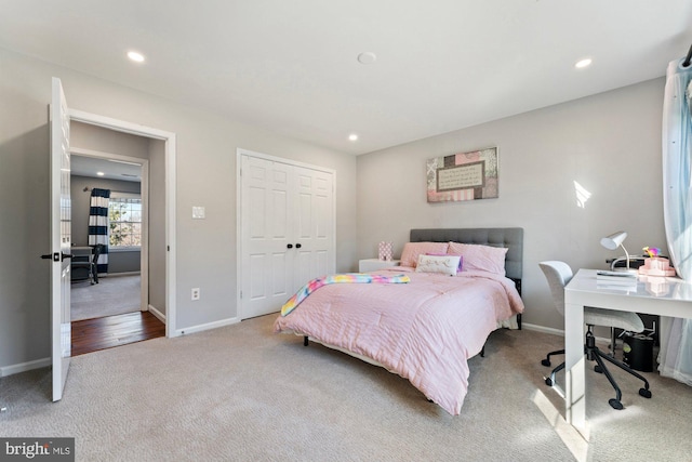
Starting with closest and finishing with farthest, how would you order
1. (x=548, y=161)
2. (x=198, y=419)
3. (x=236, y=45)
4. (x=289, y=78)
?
1. (x=198, y=419)
2. (x=236, y=45)
3. (x=289, y=78)
4. (x=548, y=161)

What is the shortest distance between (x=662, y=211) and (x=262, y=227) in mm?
4091

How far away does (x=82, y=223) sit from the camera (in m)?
6.98

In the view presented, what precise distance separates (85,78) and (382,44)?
258 cm

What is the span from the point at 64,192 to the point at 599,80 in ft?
14.9

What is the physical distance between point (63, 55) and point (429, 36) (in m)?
2.83

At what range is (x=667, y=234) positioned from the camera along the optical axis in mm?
2287

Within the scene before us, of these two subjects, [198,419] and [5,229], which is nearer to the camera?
[198,419]

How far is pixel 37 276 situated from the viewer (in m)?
2.37

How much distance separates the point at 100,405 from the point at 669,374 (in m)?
3.95

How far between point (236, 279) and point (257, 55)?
7.97ft

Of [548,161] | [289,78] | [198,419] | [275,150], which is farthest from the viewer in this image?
[275,150]

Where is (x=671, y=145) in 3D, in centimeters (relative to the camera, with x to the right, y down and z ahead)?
(256, -67, 229)

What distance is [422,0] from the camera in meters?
1.74

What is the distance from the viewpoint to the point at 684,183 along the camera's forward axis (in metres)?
2.23

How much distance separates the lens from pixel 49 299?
2.41 meters

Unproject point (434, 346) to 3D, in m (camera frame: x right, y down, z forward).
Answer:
(0.55, 0.72, 1.81)

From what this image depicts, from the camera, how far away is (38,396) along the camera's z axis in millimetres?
1938

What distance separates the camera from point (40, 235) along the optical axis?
7.82 ft

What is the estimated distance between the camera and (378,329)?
2082 millimetres

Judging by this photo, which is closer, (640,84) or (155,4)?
(155,4)

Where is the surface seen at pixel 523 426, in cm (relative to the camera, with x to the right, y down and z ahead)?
(99, 109, 163)

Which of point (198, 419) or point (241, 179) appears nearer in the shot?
point (198, 419)
